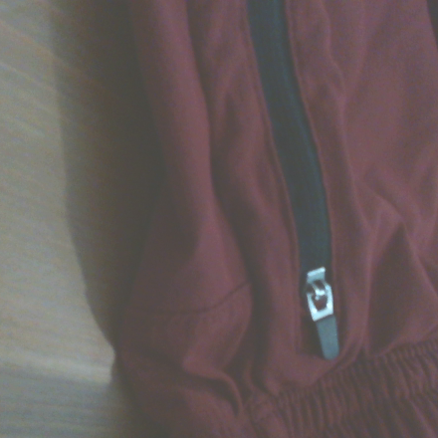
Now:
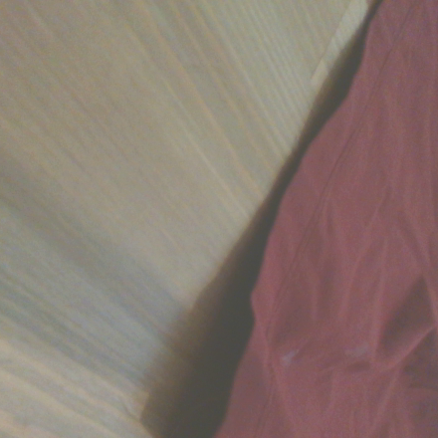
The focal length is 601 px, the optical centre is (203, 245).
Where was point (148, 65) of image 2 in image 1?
out of view
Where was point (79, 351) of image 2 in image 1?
out of view
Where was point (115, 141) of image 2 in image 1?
out of view
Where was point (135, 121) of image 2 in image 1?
out of view
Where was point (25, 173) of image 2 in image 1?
out of view
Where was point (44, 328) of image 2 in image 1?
out of view
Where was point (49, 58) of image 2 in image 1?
out of view
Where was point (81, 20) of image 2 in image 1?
out of view
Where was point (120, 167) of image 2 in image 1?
out of view
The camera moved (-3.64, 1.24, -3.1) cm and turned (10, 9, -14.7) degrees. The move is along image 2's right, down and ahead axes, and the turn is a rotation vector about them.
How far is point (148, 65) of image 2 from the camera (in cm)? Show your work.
Match in image 1: out of view, so can't triangulate
Depth by eye ≈ 13.1 cm
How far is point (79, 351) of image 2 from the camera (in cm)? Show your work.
Match in image 1: out of view, so can't triangulate
Depth by eye ≈ 12.4 cm
